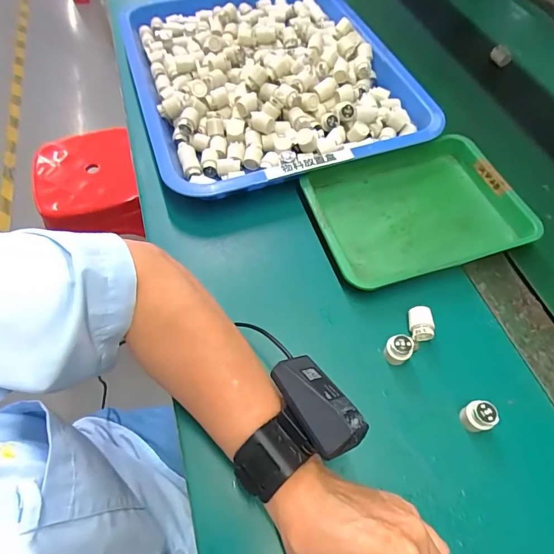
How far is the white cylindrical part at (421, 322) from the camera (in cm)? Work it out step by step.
Opposite edges: (421, 305), (421, 342)
Real size ≈ 3.3 cm
Size in the image = 342 − 305 = 37 px
Focal length ≈ 380 px
Depth = focal length × real size ÷ size in the image = 380 × 3.3 ÷ 37 = 33.9 cm
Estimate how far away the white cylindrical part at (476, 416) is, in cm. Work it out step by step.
Opposite edges: (459, 416), (499, 416)
Real size ≈ 3.2 cm
Size in the image = 499 − 459 = 40 px
Depth = focal length × real size ÷ size in the image = 380 × 3.2 ÷ 40 = 30.4 cm
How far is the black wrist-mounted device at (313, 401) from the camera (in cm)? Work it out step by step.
Opposite edges: (289, 358), (349, 450)
Real size ≈ 7.2 cm
Size in the image = √((349 − 289)² + (450 − 358)²) = 110 px
Depth = focal length × real size ÷ size in the image = 380 × 7.2 ÷ 110 = 24.9 cm
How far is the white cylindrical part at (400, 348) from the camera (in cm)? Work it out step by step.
Opposite edges: (383, 349), (416, 349)
Real size ≈ 2.8 cm
Size in the image = 416 − 383 = 33 px
Depth = focal length × real size ÷ size in the image = 380 × 2.8 ÷ 33 = 32.2 cm
